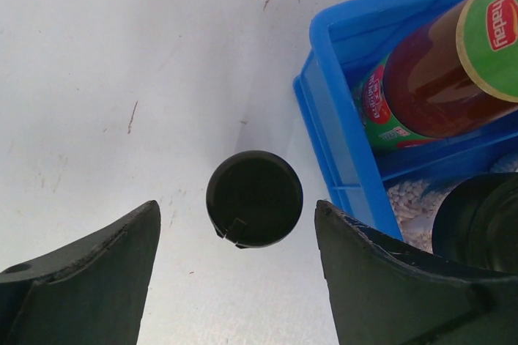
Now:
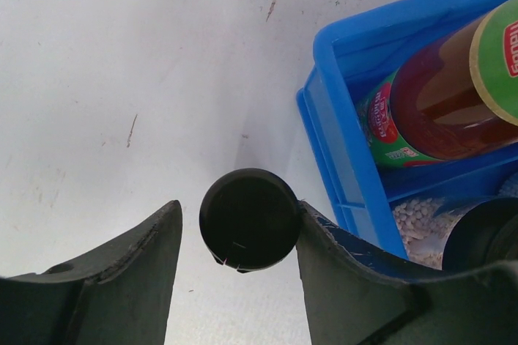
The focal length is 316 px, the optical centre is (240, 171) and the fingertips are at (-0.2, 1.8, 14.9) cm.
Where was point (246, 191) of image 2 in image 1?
[251, 172]
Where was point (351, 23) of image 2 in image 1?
[346, 7]
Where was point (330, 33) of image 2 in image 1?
[325, 17]
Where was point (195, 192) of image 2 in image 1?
[195, 177]
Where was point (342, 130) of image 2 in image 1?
[338, 110]
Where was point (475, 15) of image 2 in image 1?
out of view
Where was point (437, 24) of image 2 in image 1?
[427, 10]
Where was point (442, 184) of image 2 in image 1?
[432, 164]
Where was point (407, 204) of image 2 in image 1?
[400, 186]
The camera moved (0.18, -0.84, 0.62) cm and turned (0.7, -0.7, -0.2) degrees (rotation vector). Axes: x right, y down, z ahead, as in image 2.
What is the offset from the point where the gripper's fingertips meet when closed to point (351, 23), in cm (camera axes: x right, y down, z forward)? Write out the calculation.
Match in image 1: (346, 7)
Lens distortion: small
With the camera's turn undone = (346, 7) rotated by (-0.7, 0.7, 0.2) degrees = (350, 12)
Disparity in y = 12 - 23 = -11 px
Pixels from centre = 12 - 171 = -159 px
Depth = (focal length × move down - pixels from centre × move ahead) / disparity = (316 × (-0.84) - (-159) × 0.62) / (-11) = (-265.44 - (-98.58)) / (-11) = -166.86 / (-11) = 15.2 cm
Right of the camera ≈ 5.4 cm
Down from the camera ≈ -7.2 cm
From the fingertips = (right, down, depth) - fingertips = (5.4, -7.2, 15.2) - (-0.2, 1.8, 14.9) = (5.6, -9.0, 0.3) cm
Between the fingers? no
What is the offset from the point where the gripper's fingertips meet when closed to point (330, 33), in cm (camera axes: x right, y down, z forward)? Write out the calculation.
Match in image 1: (325, 17)
Lens distortion: small
With the camera's turn undone = (325, 17) rotated by (-0.7, 0.7, 0.2) degrees = (329, 22)
Disparity in y = 22 - 33 = -11 px
Pixels from centre = 22 - 171 = -149 px
Depth = (focal length × move down - pixels from centre × move ahead) / disparity = (316 × (-0.84) - (-149) × 0.62) / (-11) = (-265.44 - (-92.38)) / (-11) = -173.06 / (-11) = 15.7 cm
Right of the camera = (x - centre x) × depth / focal length = (330 - 240) × 15.7 / 316 = 4.5 cm
Down from the camera = (y - centre y) × depth / focal length = (33 - 171) × 15.7 / 316 = -6.9 cm
From the fingertips = (right, down, depth) - fingertips = (4.5, -6.9, 15.7) - (-0.2, 1.8, 14.9) = (4.7, -8.7, 0.8) cm
Between the fingers? no
